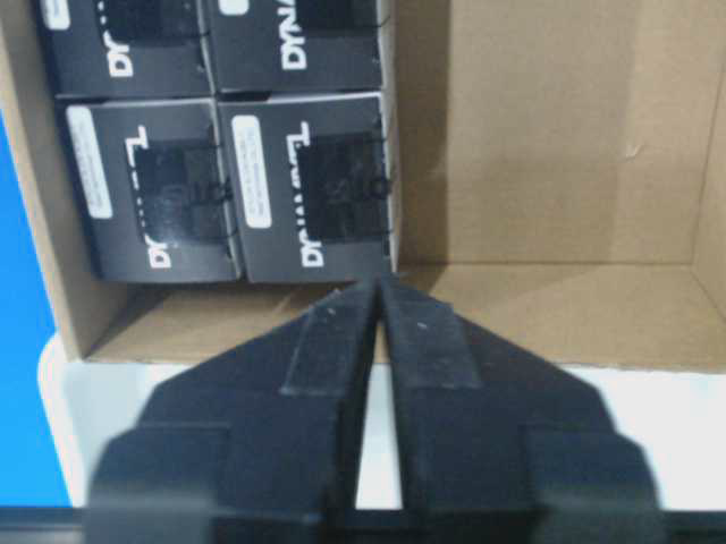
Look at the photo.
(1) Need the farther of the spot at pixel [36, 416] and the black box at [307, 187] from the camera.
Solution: spot at pixel [36, 416]
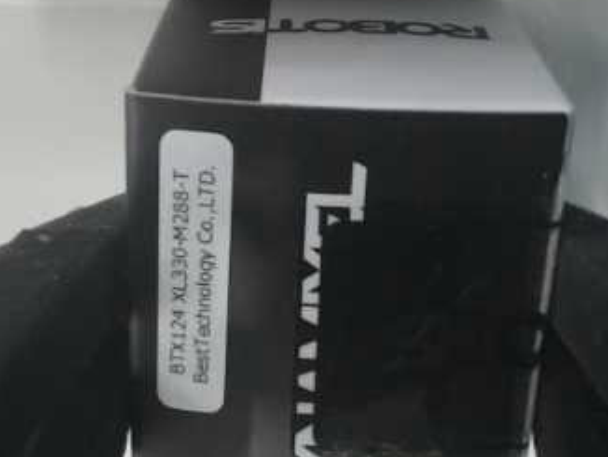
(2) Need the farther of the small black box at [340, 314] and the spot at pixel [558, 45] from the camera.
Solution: spot at pixel [558, 45]
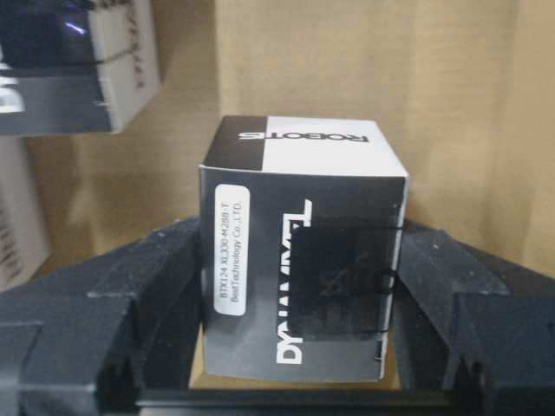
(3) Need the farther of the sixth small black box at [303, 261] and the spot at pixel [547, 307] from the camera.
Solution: sixth small black box at [303, 261]
